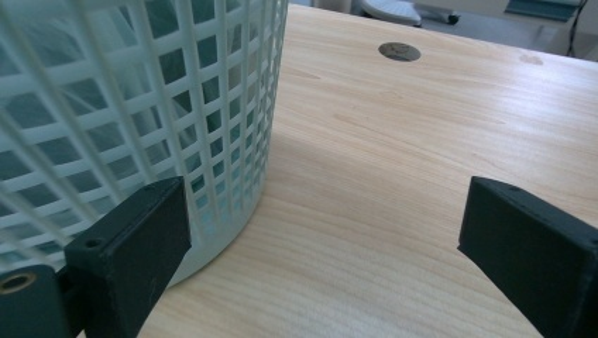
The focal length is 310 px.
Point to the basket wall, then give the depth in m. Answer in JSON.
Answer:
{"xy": [141, 106], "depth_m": 0.089}

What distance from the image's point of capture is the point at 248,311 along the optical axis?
0.156 metres

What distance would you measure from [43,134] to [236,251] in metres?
0.118

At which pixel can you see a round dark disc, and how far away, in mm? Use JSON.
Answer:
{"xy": [399, 49], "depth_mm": 365}

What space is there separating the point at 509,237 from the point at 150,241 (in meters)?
0.088

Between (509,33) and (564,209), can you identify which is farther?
(509,33)

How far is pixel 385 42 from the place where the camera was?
0.376m

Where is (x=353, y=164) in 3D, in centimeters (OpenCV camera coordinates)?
(4.1, -0.3, 23.1)

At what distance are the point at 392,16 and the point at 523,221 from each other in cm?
195.5

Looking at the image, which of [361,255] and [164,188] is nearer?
[164,188]

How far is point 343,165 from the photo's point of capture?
0.753ft

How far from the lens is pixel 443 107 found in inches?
11.29

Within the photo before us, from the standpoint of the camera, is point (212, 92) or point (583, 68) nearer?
point (212, 92)

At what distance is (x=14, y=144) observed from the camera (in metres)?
0.079

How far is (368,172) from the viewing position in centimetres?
22.6

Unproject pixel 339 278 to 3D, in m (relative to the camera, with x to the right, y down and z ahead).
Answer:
(0.023, 0.061, 0.170)

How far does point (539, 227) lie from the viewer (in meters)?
0.068

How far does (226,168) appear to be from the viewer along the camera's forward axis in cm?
13.2

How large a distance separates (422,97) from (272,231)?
0.204 m
